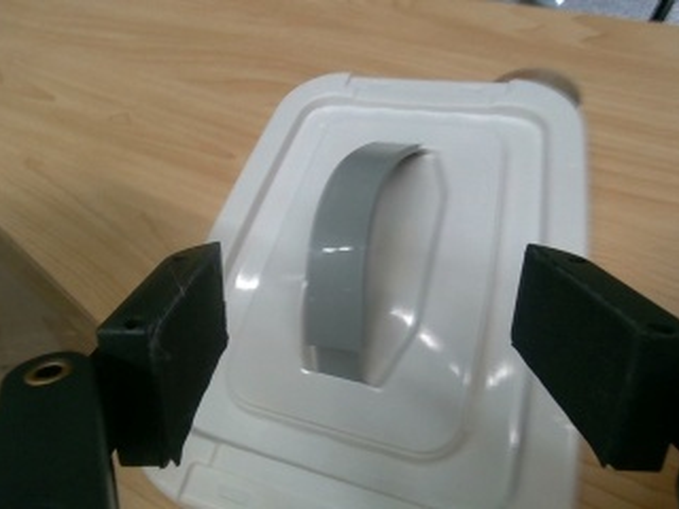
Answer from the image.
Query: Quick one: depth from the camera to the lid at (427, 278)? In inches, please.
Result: 8.1
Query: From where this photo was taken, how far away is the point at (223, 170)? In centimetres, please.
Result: 26.8
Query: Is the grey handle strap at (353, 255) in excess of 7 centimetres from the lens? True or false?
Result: true
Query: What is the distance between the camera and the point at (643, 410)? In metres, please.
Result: 0.075
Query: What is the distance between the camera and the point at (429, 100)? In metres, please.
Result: 0.259
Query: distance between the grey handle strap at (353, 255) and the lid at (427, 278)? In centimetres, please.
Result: 5.1
